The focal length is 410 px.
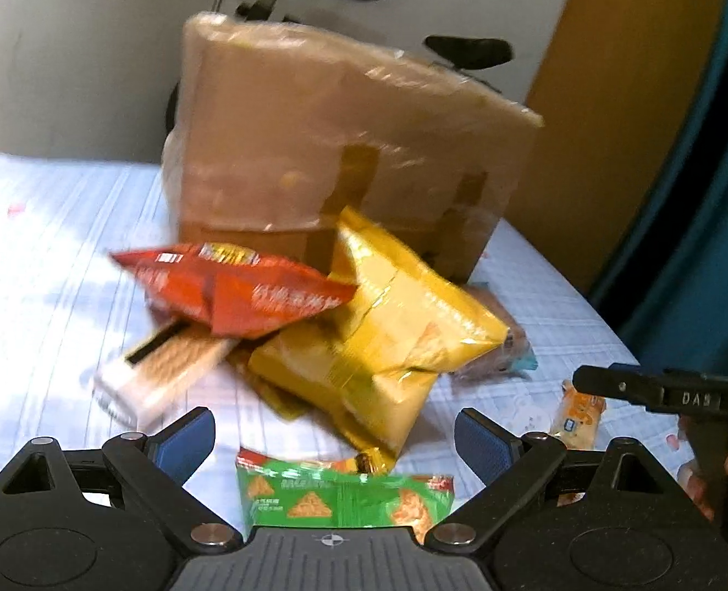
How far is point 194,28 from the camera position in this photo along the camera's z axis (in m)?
0.195

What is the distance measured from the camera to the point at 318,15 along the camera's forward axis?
123.0cm

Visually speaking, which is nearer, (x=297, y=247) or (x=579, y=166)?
(x=297, y=247)

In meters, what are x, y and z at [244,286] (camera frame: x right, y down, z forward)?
(-0.063, -0.005, 0.210)

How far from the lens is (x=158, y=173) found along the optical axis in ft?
1.614

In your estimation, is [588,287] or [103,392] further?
[588,287]

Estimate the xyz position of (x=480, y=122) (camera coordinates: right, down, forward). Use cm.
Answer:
(9.4, -13.7, 29.5)

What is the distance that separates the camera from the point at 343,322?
228 millimetres

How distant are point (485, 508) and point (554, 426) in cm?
29.2

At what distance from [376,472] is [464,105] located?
270 millimetres

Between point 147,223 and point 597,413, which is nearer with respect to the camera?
point 597,413

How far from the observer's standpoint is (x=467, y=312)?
246 mm

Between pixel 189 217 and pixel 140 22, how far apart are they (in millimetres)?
1307

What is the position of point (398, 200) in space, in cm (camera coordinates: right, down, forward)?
(2.8, -7.5, 31.8)

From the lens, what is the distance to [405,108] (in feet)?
0.867

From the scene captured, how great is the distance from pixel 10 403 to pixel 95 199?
29.4 cm

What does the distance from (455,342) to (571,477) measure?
15.3 cm

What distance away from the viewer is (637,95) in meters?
0.594

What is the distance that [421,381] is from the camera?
0.780 feet

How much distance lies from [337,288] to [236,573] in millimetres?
177

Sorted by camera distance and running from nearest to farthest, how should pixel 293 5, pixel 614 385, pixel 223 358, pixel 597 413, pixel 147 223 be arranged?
pixel 614 385 → pixel 223 358 → pixel 597 413 → pixel 147 223 → pixel 293 5

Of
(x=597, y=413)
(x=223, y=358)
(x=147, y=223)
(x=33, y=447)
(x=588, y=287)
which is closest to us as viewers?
(x=33, y=447)

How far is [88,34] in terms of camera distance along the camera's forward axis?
32.76 inches
